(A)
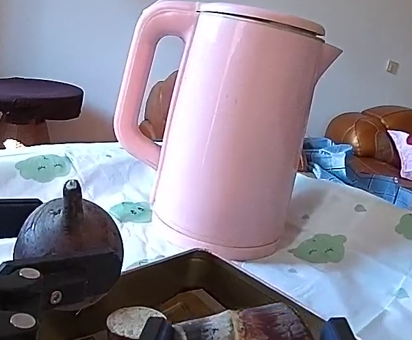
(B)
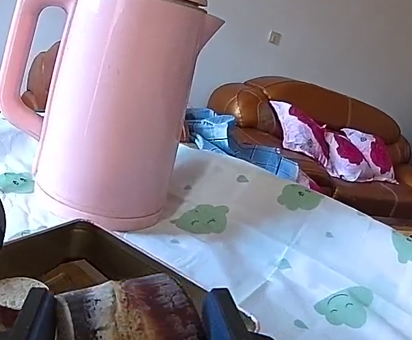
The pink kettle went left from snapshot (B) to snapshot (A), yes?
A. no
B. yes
A.
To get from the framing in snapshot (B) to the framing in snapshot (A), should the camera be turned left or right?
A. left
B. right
A.
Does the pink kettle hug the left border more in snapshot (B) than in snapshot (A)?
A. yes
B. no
A.
